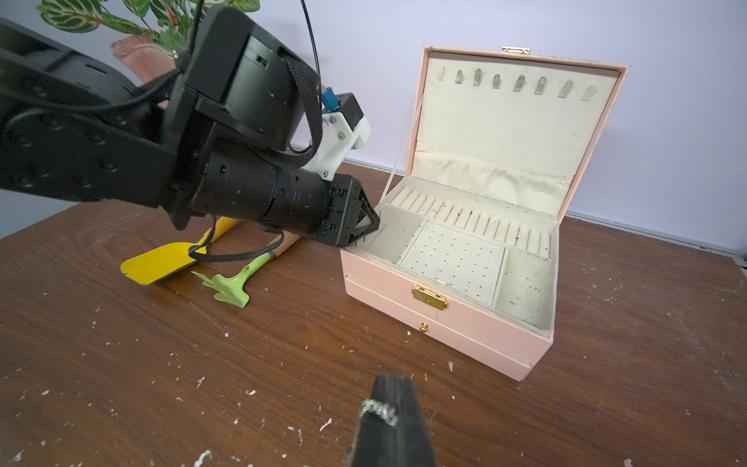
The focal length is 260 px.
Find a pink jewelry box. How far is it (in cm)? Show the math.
Pixel: (455, 266)
Edges: (435, 338), (516, 49)
Size in the image = √((516 - 435)² + (338 - 49)²) = 300 px
True size ≈ 34.7 cm
Depth = focal length × true size / size in the image = 260 × 34.7 / 300 = 30.1 cm
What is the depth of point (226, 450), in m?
0.24
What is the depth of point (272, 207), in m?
0.22
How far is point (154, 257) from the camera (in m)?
0.38
